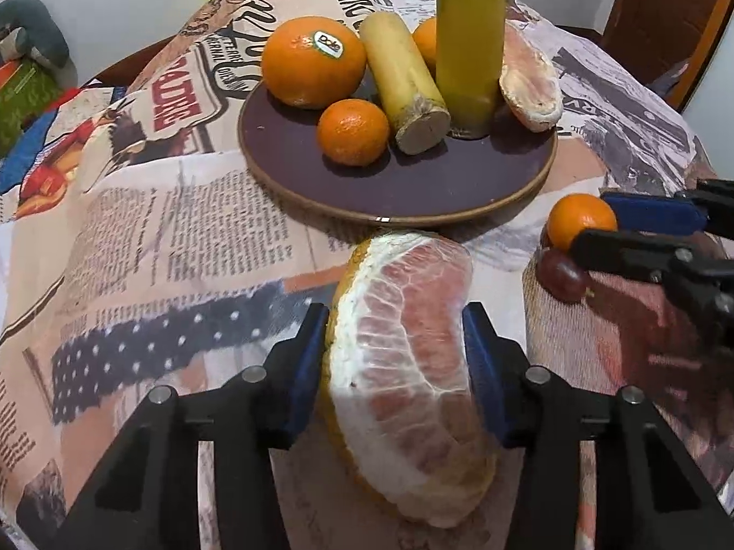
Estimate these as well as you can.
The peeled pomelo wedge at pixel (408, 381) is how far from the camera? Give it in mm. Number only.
93

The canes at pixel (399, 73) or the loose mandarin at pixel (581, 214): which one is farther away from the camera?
canes

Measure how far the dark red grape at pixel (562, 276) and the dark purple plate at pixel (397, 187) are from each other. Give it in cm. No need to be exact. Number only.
9

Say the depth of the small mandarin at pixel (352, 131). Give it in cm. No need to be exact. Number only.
15

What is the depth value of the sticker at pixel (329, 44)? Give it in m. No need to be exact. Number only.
0.16

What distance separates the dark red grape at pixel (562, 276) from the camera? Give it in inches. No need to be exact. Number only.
5

